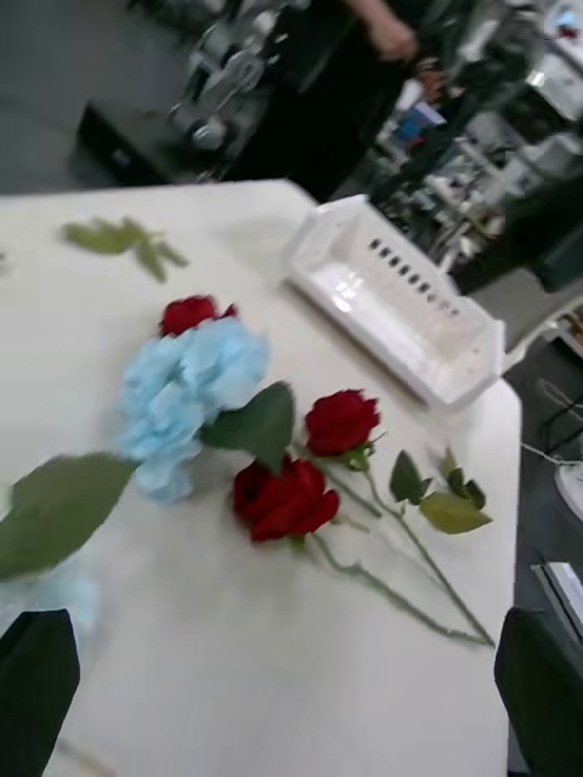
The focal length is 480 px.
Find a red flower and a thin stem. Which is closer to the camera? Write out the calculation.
Red flower: at (337, 425), depth ~ 50.5 cm
Thin stem: at (352, 571), depth ~ 44.7 cm
Depths: 44.7 < 50.5
Answer: thin stem
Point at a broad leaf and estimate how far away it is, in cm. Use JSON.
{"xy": [267, 425], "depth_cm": 35.8}
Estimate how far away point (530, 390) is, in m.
3.618
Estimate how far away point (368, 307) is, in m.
0.864
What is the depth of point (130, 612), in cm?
31.4
